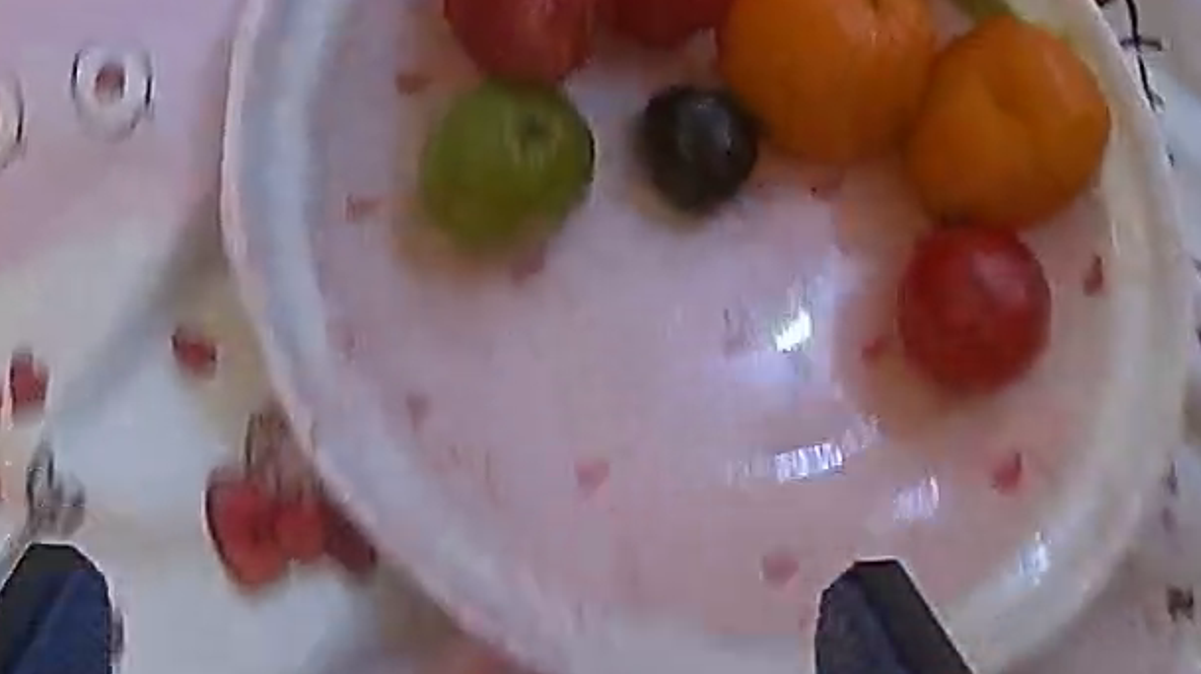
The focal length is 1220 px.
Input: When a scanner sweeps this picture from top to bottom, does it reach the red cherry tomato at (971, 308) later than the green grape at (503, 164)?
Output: Yes
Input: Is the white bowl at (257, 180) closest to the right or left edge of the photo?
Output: Left
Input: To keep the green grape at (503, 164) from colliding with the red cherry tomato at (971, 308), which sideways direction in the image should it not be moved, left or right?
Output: Right
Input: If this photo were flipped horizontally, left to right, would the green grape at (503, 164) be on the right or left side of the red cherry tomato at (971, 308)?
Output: Right
